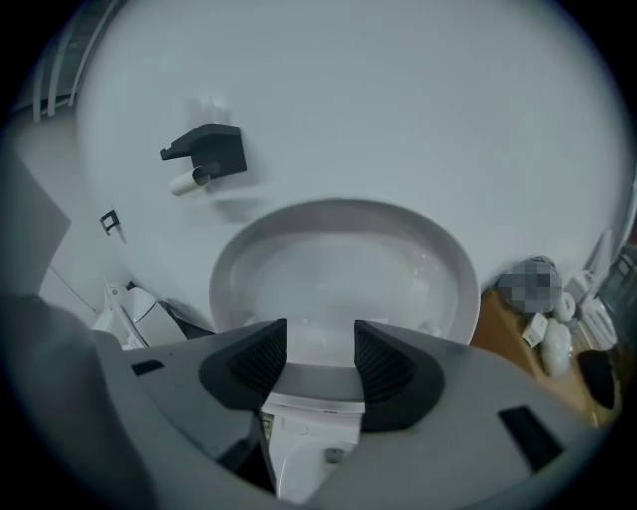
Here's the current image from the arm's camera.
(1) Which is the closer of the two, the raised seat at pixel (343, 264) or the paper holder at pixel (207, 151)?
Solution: I'd say the raised seat.
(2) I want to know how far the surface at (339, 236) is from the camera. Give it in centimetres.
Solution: It's roughly 15.1 centimetres from the lens.
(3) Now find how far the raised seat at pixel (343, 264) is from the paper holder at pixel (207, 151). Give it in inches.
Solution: My estimate is 15.6 inches.
